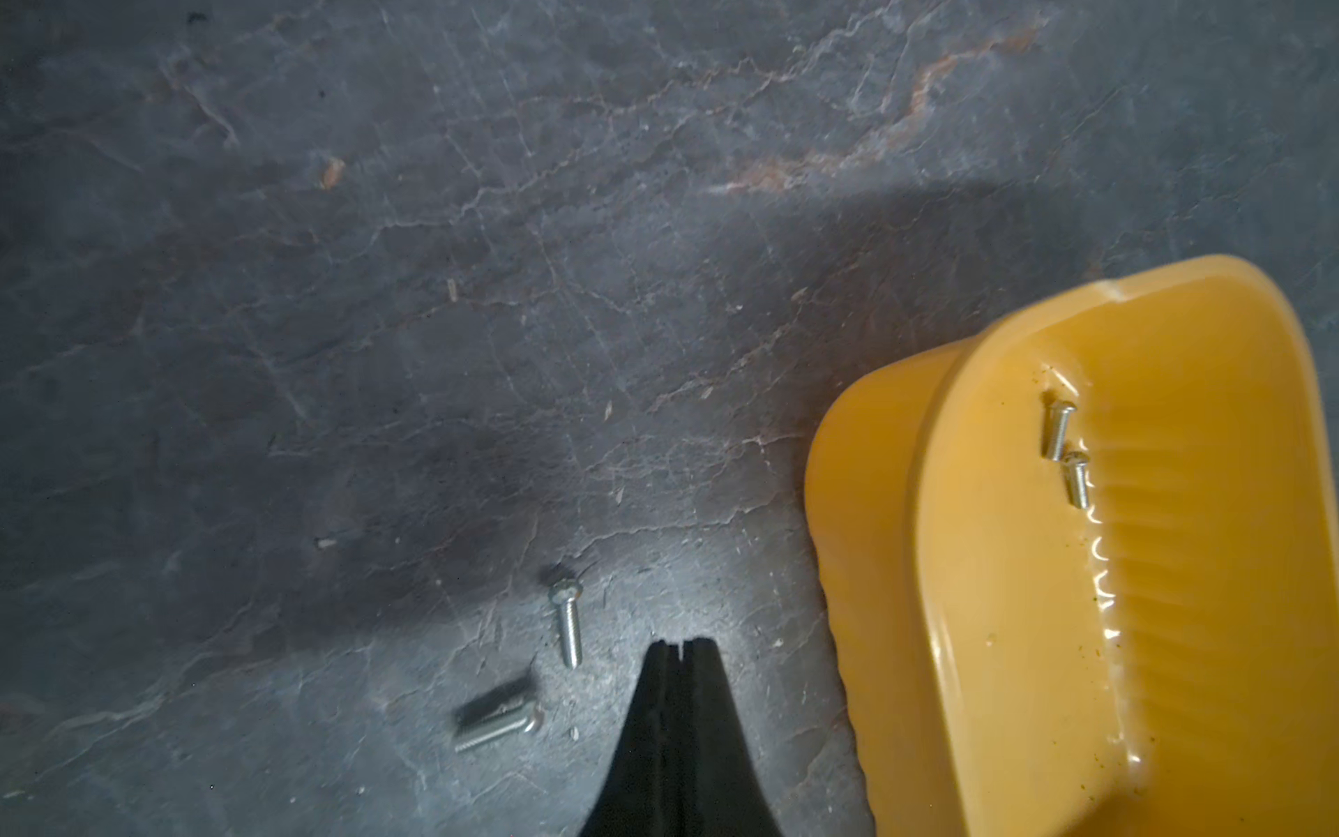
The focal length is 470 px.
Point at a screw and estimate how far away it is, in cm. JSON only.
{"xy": [565, 594], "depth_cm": 14.2}
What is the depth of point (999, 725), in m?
0.190
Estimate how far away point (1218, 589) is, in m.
0.176
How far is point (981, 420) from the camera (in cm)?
19.0
